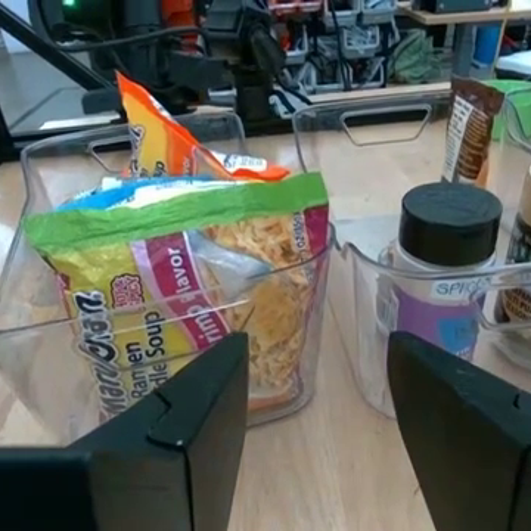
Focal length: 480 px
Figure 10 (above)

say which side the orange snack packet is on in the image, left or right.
left
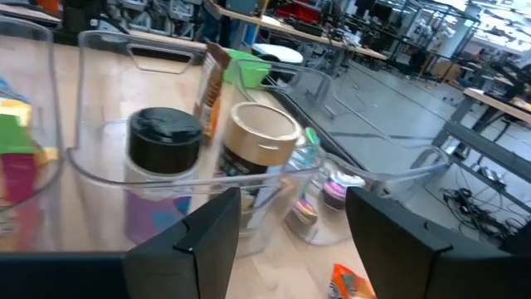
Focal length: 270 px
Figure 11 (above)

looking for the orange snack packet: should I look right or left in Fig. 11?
right
